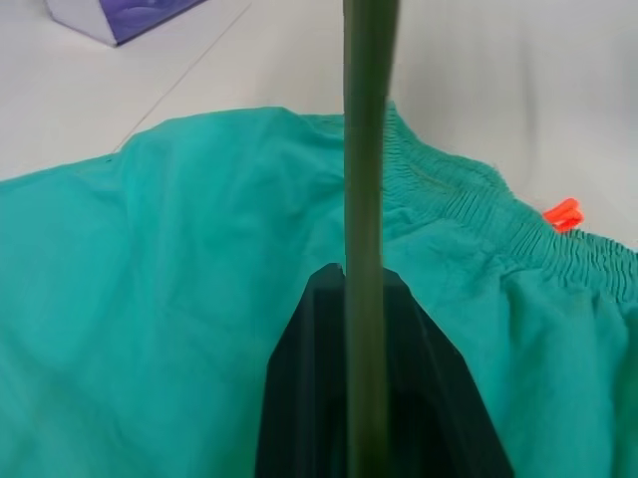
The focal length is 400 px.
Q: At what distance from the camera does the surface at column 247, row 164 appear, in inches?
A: approximately 8in
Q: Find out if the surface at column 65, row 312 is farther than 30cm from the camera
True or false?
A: false
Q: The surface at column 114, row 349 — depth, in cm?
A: approximately 16cm
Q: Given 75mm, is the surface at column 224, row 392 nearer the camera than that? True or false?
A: false
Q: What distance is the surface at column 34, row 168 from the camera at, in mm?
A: approximately 247mm
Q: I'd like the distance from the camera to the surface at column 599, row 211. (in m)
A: approximately 0.21m
